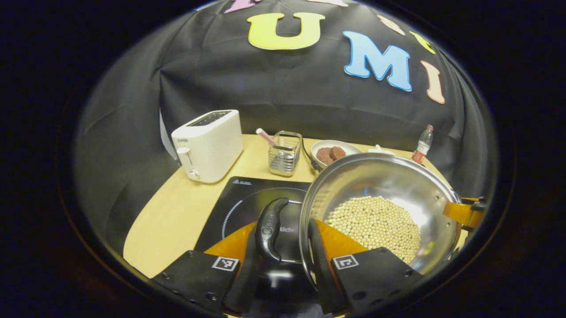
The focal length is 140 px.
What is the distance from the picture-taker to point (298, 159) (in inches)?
18.70

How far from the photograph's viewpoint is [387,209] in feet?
0.631

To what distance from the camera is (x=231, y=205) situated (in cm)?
25.2

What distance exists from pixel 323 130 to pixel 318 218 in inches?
20.50

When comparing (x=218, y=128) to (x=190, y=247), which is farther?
(x=218, y=128)

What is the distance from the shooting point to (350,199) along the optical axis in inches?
8.68

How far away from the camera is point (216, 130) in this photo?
0.336m

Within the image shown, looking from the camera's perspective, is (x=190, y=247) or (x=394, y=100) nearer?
(x=190, y=247)

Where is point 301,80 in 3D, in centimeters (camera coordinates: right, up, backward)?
(7.4, 38.2, -49.3)

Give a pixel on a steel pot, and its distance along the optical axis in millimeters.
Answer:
[385, 185], 226 millimeters

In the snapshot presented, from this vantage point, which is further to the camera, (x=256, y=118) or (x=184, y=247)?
(x=256, y=118)

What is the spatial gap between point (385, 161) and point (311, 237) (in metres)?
0.217

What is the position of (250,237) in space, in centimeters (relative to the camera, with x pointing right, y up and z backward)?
(-2.8, -7.5, -10.4)

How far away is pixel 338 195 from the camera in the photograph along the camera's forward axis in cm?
21.4

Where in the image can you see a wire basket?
[285,152]

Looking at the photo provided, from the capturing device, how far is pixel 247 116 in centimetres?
60.6

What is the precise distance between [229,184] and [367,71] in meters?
0.720

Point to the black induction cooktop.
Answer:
[248,198]

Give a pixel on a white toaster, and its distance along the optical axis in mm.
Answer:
(208,144), 315 mm

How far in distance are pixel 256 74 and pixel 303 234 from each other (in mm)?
633

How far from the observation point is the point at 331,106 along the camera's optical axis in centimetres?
54.1
